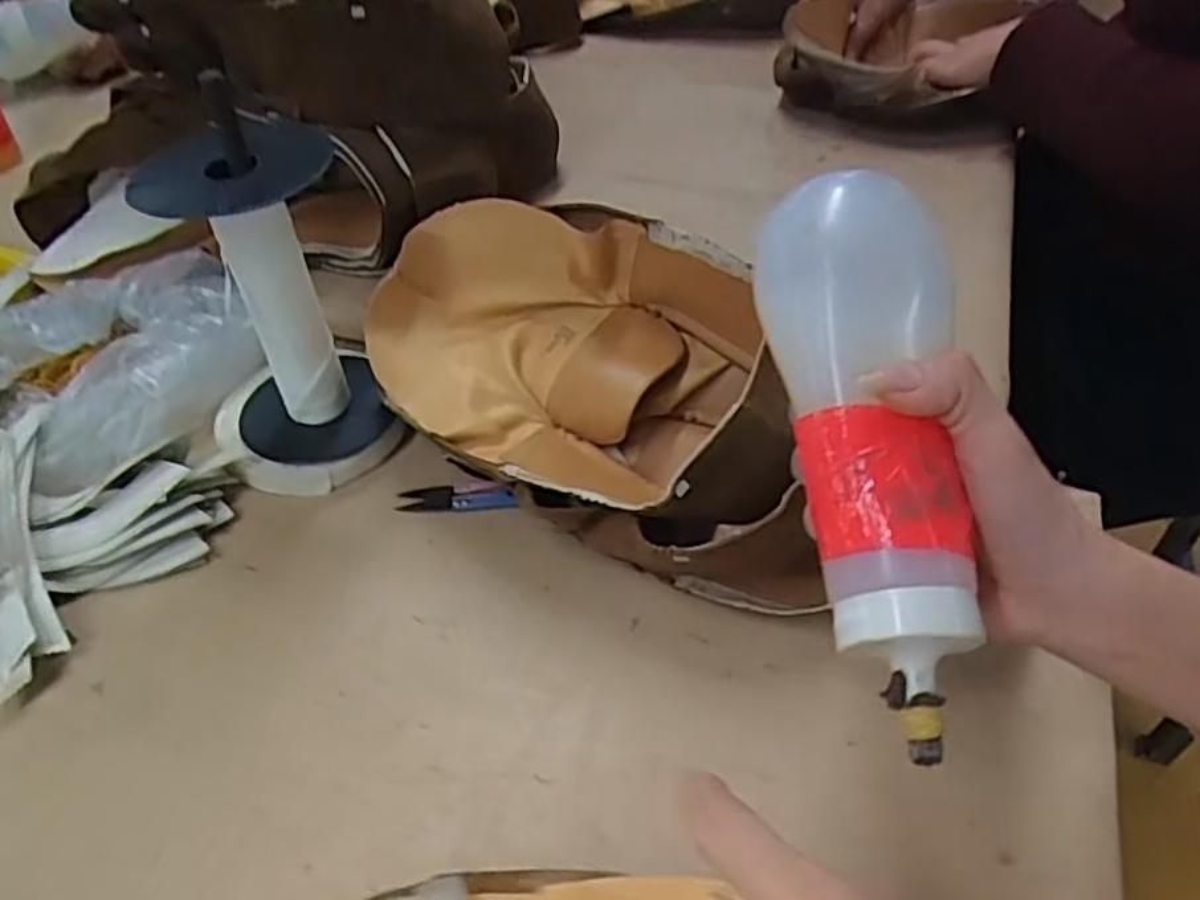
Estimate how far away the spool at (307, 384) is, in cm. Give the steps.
Edge pixels: (201, 75), (350, 482)
Real size ≈ 24.3 cm
Size in pixels = √((350 − 201)² + (482 − 75)²) = 433 px
Focal length ≈ 870 px
Distance = focal length × real size / size in pixels = 870 × 24.3 / 433 = 48.8 cm
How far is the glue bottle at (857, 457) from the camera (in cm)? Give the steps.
Edge pixels: (863, 167), (916, 763)
Real size ≈ 20.4 cm
Size in pixels = √((916 − 863)² + (763 − 167)²) = 598 px
Distance = focal length × real size / size in pixels = 870 × 20.4 / 598 = 29.7 cm
